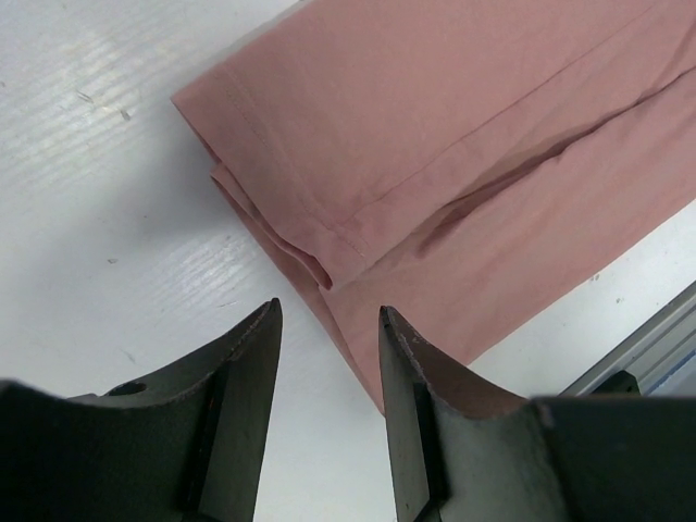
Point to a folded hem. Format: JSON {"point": [479, 141]}
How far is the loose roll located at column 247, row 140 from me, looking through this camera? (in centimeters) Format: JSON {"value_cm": null}
